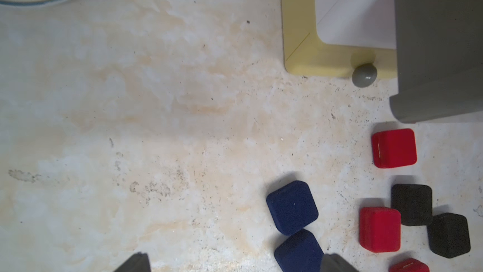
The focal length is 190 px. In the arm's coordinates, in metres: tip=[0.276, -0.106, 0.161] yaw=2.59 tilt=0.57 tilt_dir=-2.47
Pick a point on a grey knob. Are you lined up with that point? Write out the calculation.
Grey knob: at (366, 73)
Spot straight below the gripper: (204, 202)
Gap right in the image ≈ 0.202 m
Gap up in the image ≈ 0.157 m
Image right, in the arm's axes = (cos(yaw), sin(yaw)) = (cos(2.59), sin(2.59)) = (-0.852, 0.524)
Image up, in the arm's axes = (-sin(yaw), cos(yaw)) = (-0.524, -0.852)
Move = gap right * image right + gap up * image up = 0.202 * (-0.852, 0.524) + 0.157 * (-0.524, -0.852) = (-0.254, -0.028) m
New position = tip + move = (0.276, -0.106) + (-0.254, -0.028) = (0.022, -0.134) m
Length of the move = sqrt((-0.254)^2 + (-0.028)^2) = 0.256 m
Lined up (within 0.02 m)? 0.256 >= 0.02, so no
